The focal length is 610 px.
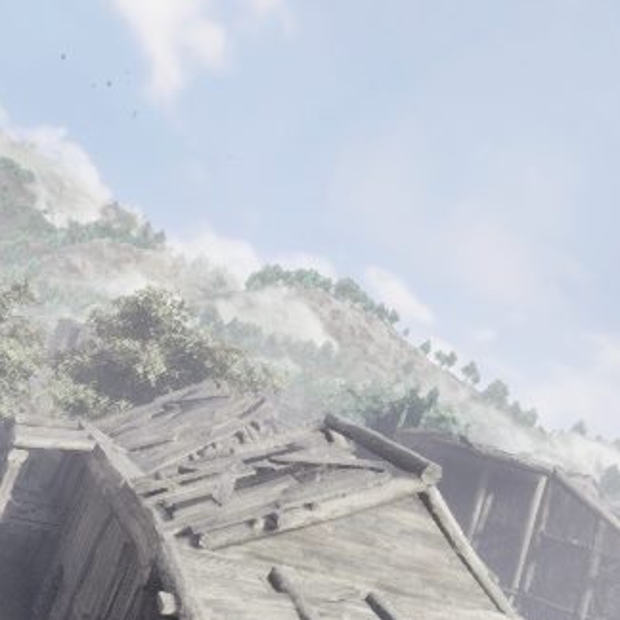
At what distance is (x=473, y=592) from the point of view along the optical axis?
13.0m

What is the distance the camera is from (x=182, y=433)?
1859 cm

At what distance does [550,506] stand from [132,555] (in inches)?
907

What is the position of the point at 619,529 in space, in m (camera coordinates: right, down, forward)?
(13.40, 9.82, 26.99)

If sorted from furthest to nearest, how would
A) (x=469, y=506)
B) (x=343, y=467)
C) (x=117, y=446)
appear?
(x=469, y=506) → (x=117, y=446) → (x=343, y=467)

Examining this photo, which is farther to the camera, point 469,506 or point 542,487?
point 469,506

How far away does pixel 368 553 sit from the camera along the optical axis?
11.8 m

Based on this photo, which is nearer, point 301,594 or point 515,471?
point 301,594

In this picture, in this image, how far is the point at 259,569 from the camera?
34.7 feet

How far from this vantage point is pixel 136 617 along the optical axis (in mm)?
9337

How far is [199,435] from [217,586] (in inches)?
359

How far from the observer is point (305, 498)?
1114 cm

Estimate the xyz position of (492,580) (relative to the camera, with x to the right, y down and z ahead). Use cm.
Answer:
(403, 607, 1315)

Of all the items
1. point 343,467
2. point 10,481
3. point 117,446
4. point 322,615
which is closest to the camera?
point 322,615

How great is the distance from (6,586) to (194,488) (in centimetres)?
1040

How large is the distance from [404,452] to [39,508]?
13.6 meters

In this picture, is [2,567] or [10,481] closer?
[10,481]

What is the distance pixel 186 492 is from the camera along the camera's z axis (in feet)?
39.7

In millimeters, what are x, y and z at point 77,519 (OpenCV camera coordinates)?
(-6724, 6088, 16275)

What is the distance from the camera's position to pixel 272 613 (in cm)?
919

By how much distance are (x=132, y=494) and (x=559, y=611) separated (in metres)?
22.4

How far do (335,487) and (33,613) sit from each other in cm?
1136

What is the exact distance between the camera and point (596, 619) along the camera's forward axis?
25860 mm
